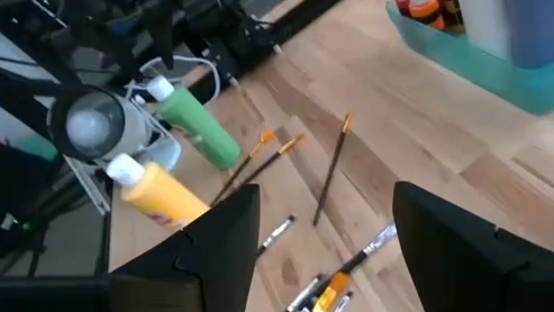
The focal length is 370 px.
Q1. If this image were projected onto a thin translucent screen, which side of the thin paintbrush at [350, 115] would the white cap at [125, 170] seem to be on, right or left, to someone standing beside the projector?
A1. left

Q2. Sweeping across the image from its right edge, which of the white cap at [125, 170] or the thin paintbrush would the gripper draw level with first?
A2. the thin paintbrush

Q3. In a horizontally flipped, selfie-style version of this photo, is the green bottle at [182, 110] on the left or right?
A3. right

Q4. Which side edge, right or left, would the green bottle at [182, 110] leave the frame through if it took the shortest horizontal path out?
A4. left

